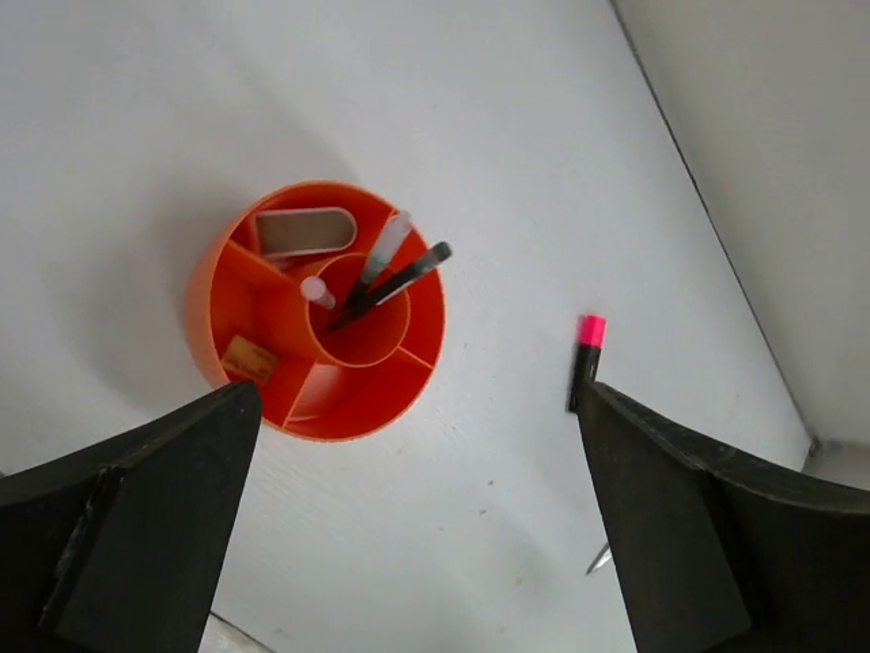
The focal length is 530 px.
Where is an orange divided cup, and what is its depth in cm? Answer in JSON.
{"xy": [336, 387], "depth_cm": 37.4}
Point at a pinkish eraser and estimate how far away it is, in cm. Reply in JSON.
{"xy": [590, 332], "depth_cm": 55.6}
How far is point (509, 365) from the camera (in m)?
0.503
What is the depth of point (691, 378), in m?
0.693
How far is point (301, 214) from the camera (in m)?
0.320
